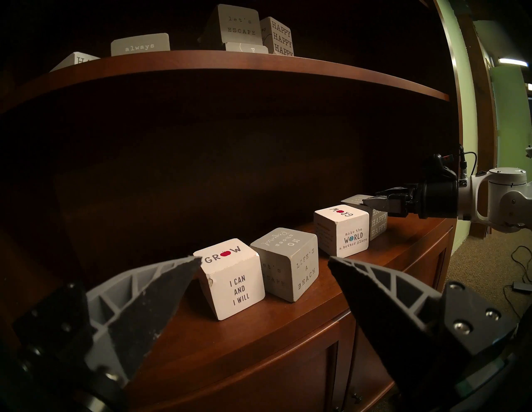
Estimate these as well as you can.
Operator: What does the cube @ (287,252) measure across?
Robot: 9.0 cm
